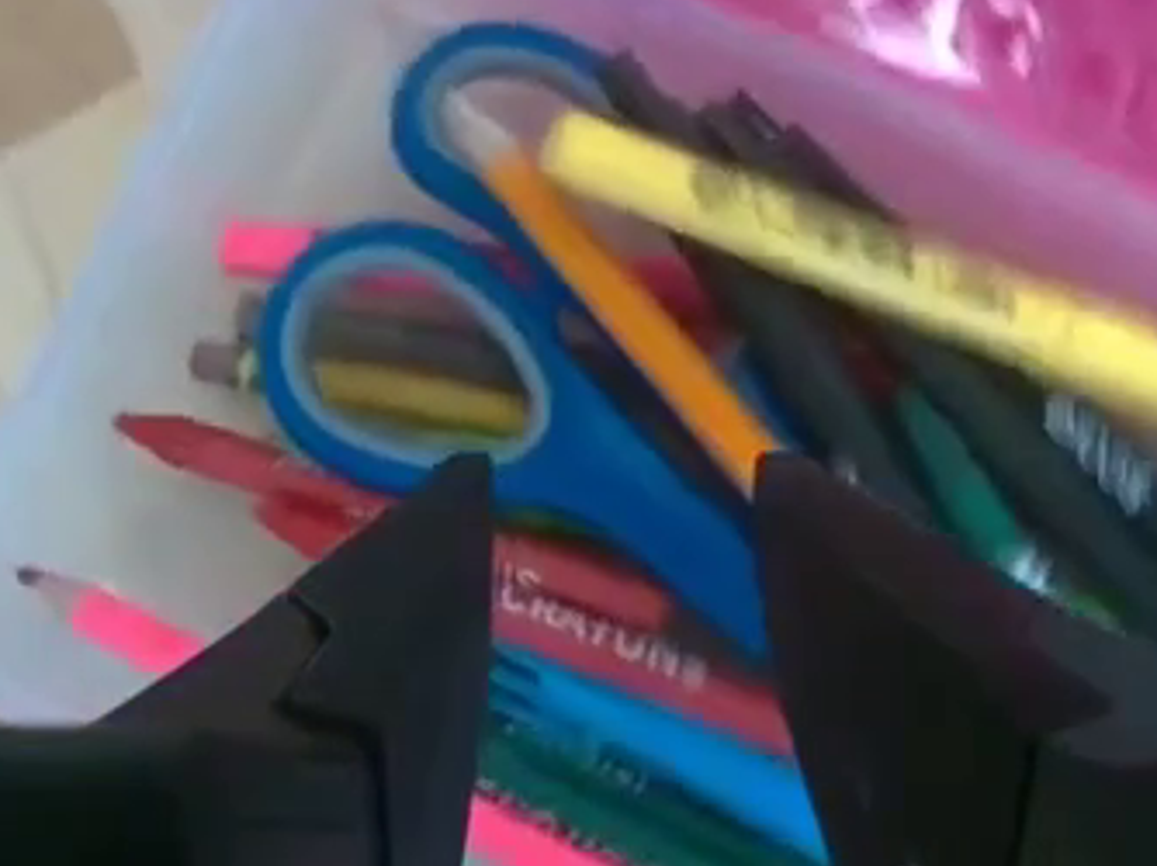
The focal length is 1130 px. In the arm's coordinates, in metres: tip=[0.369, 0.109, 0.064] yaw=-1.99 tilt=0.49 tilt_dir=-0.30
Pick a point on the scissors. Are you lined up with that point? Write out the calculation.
Scissors: pixel (580, 469)
Spot straight below the gripper: (617, 484)
Offset right in the picture ~ -0.005 m
Offset up in the picture ~ 0.002 m
Picture right, in the arm's axes = (cos(yaw), sin(yaw)) = (cos(-1.99), sin(-1.99)) = (-0.407, -0.913)
Picture up, in the arm's axes = (-sin(yaw), cos(yaw)) = (0.913, -0.407)
Move = offset right * picture right + offset up * picture up = -0.005 * (-0.407, -0.913) + 0.002 * (0.913, -0.407) = (0.004, 0.004) m
Target = tip + move = (0.369, 0.109) + (0.004, 0.004) = (0.373, 0.113) m
Distance to move = sqrt(0.004**2 + 0.004**2) = 0.006 m
Lined up (within 0.02 m)? 0.006 < 0.02, so yes
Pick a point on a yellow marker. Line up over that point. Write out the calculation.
Yellow marker: pixel (1075, 337)
Spot straight below the gripper: (617, 484)
Offset right in the picture ~ 0.063 m
Offset up in the picture ~ 0.020 m
Picture right, in the arm's axes = (cos(yaw), sin(yaw)) = (cos(-1.99), sin(-1.99)) = (-0.407, -0.913)
Picture up, in the arm's axes = (-sin(yaw), cos(yaw)) = (0.913, -0.407)
Move = offset right * picture right + offset up * picture up = 0.063 * (-0.407, -0.913) + 0.020 * (0.913, -0.407) = (-0.007, -0.066) m
Target = tip + move = (0.369, 0.109) + (-0.007, -0.066) = (0.362, 0.043) m
Distance to move = sqrt((-0.007)**2 + (-0.066)**2) = 0.066 m
Lined up before moving (within 0.02 m)? 0.066 >= 0.02, so no
